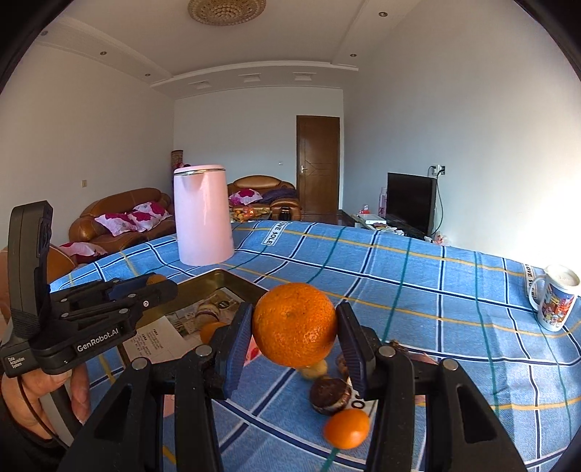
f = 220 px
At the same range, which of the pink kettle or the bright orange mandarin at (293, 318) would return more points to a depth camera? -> The pink kettle.
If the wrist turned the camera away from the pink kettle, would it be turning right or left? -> Right.
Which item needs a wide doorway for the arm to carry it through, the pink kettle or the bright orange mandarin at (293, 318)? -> The pink kettle.
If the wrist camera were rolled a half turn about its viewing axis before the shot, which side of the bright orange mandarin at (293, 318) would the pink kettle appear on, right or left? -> Right.
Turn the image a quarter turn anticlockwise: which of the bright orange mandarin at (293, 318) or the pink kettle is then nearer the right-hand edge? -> The bright orange mandarin.
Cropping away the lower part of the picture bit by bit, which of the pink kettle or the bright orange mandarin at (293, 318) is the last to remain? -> The pink kettle.
